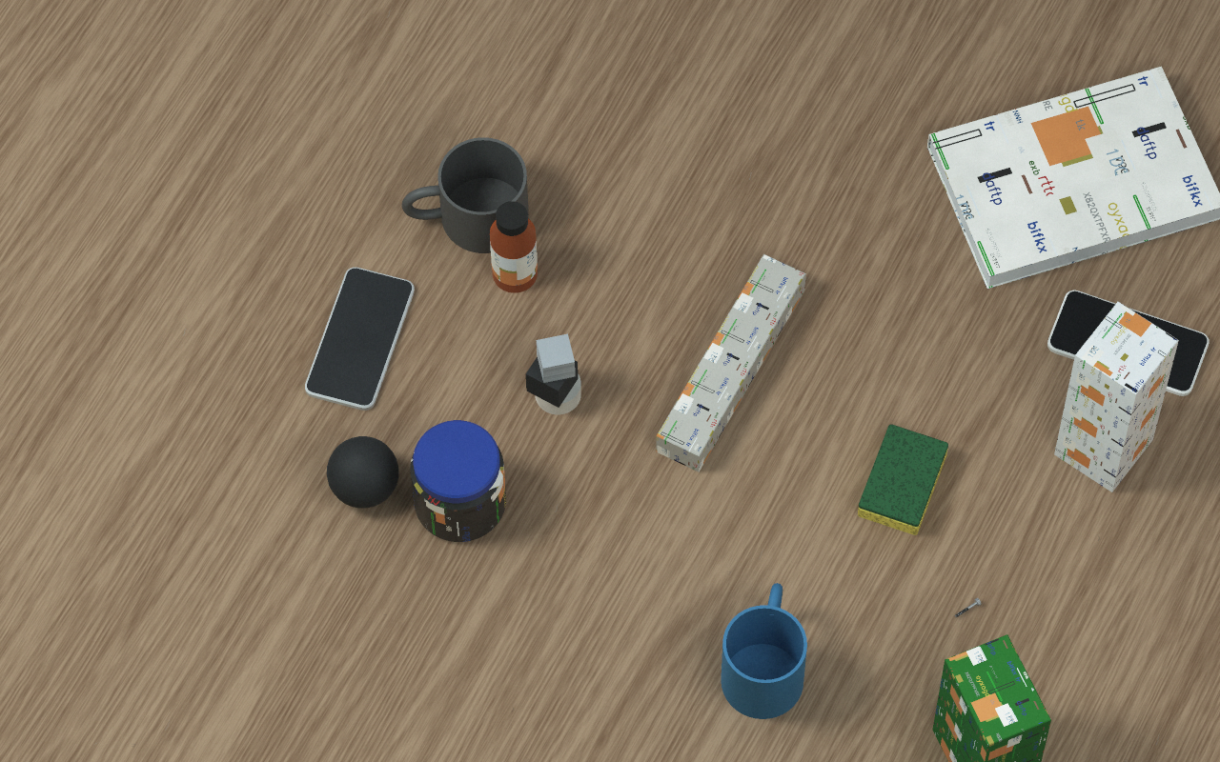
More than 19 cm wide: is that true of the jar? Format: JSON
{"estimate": false}
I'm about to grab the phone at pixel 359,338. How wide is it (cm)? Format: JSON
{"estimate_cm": 7}
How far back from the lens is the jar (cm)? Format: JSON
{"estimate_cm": 369}
